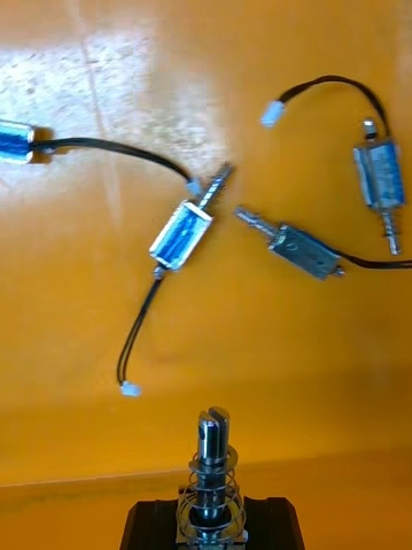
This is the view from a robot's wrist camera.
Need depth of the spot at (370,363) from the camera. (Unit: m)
0.235 metres

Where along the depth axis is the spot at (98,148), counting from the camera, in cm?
21.1 centimetres

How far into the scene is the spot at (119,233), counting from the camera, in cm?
22.2 centimetres

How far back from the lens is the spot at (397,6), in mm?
190 millimetres

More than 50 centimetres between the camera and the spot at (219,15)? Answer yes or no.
No

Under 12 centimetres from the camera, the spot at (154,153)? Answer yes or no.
No

